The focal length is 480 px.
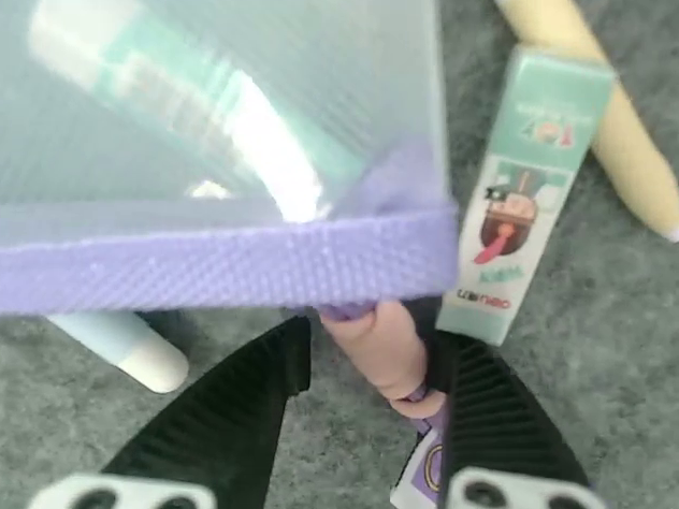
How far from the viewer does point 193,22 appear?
97mm

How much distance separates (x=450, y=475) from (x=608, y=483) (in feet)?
0.34

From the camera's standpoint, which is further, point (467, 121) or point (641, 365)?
point (641, 365)

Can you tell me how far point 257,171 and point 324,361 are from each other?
53 mm

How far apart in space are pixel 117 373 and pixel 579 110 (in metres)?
0.12

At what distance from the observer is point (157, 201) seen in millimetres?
109

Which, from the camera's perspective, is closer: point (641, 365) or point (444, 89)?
point (444, 89)

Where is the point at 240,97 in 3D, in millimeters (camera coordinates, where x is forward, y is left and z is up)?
(102, 21, 33)

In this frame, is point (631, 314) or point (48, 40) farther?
point (631, 314)

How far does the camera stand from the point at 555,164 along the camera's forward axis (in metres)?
0.09

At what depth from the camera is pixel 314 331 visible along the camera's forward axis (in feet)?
0.41

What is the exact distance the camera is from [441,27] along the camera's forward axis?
0.324 ft

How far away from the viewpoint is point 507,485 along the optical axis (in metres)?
0.07

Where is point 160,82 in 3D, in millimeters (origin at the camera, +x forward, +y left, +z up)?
(101, 37, 35)

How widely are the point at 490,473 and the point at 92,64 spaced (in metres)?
0.11

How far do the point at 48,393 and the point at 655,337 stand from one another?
0.16 m

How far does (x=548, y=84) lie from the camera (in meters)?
0.08

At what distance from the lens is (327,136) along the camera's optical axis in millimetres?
105

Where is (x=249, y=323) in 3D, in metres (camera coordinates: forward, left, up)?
(0.123, 0.023, -0.018)

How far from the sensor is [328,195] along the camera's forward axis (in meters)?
0.11

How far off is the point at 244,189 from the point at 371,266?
4.6 centimetres
